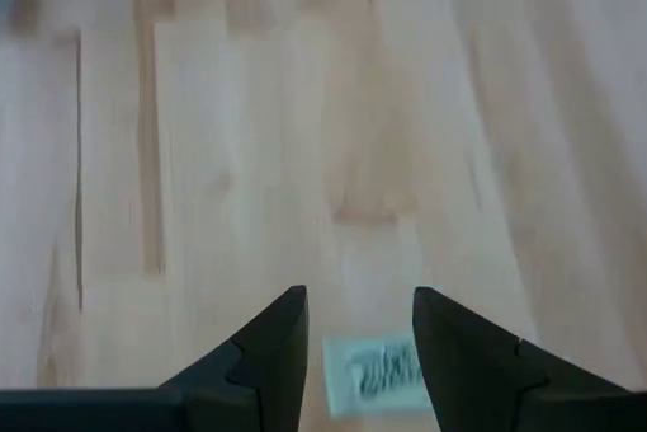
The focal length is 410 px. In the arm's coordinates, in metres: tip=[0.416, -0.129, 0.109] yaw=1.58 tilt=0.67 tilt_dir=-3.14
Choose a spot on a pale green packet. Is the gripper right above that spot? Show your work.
Pale green packet: at (373, 372)
Going straight down, the gripper lands at: (345, 334)
Gap right in the picture ≈ 0.014 m
Gap up in the picture ≈ -0.017 m
Picture right, in the arm's axes = (cos(yaw), sin(yaw)) = (cos(1.58), sin(1.58)) = (-0.009, 1.000)
Picture up, in the arm's axes = (-sin(yaw), cos(yaw)) = (-1.000, -0.009)
Move = gap right × picture right + gap up × picture up = 0.014 × (-0.009, 1.000) + (-0.017) × (-1.000, -0.009) = (0.017, 0.014) m
Target = tip + move = (0.416, -0.129) + (0.017, 0.014) = (0.433, -0.115) m
Length of the move = √(0.017² + 0.014²) = 0.022 m
Lined up (within 0.02 m)? 0.022 ≥ 0.02, so no
